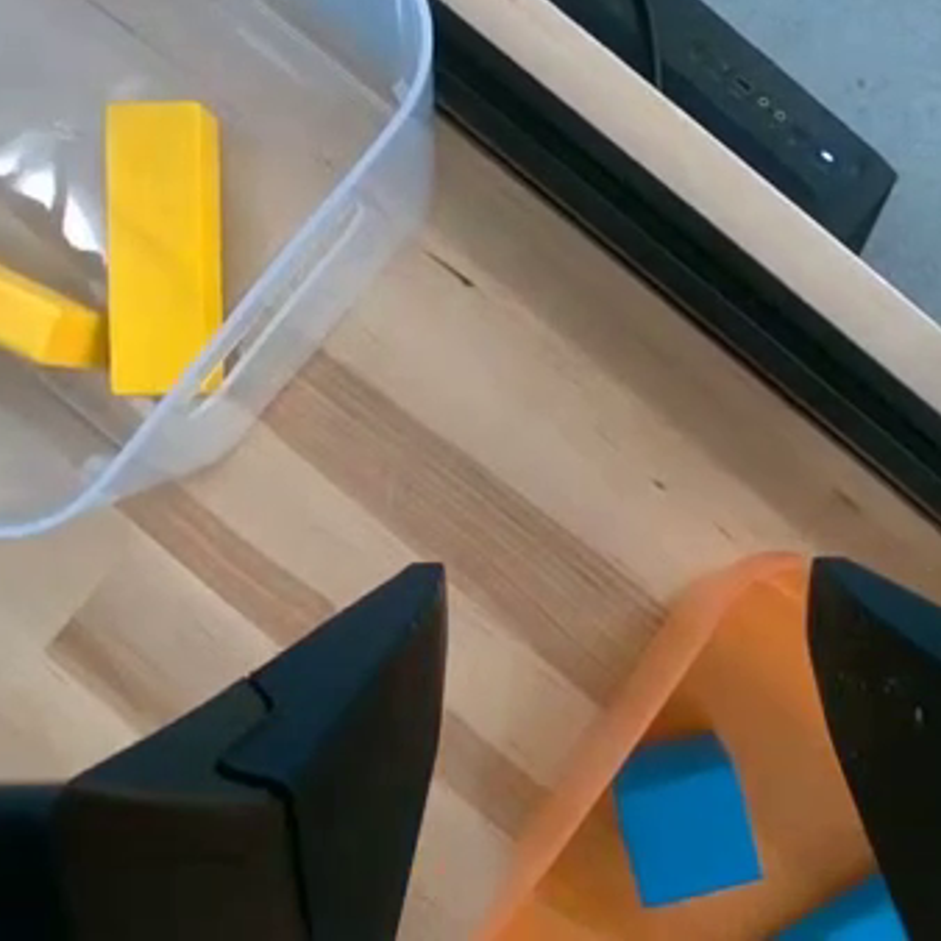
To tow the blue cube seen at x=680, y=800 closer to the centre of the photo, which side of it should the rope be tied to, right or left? Left.
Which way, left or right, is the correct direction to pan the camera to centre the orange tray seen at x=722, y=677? Right.
